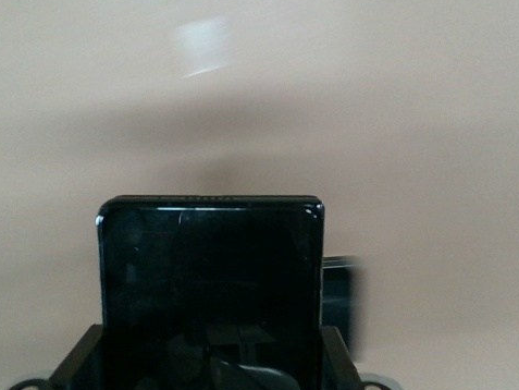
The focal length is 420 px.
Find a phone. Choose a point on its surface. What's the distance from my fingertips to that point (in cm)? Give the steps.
Where the fingertips would meet: pixel (214, 341), depth ≈ 16.4 cm
Phone: pixel (211, 280), depth ≈ 13.4 cm
Forward = object depth - fingertip depth = 13.4 - 16.4 = -3.0 cm
Right of the fingertips ≈ 0.1 cm
Down from the fingertips ≈ -3.1 cm
Total distance = √(forward² + right² + down²) = √((-3.0)² + 0.1² + (-3.1)²) = 4.3 cm
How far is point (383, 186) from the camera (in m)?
0.293
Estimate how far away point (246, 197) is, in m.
0.134
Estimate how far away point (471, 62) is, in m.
0.273
